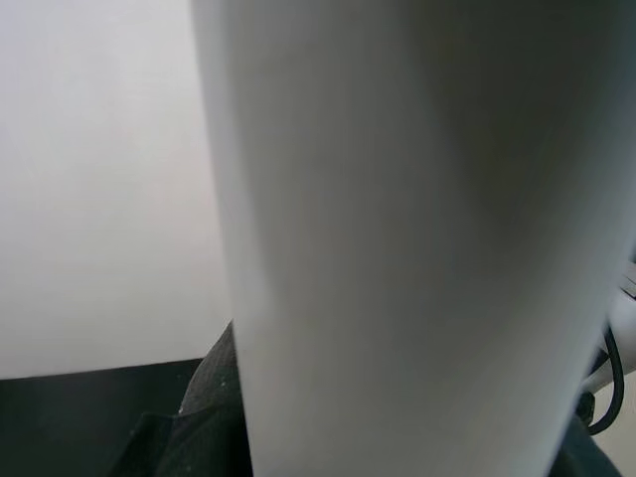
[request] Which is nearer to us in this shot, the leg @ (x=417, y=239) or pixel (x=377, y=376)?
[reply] pixel (x=377, y=376)
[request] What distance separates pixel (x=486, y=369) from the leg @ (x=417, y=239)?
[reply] approx. 0.029 m
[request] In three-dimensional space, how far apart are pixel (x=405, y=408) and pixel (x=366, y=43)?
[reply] approx. 0.079 m
